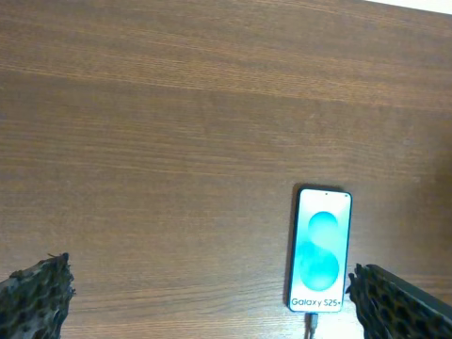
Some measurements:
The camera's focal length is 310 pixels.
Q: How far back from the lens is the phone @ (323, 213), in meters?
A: 0.396
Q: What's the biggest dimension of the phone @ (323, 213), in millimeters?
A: 156
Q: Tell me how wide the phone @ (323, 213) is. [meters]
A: 0.076
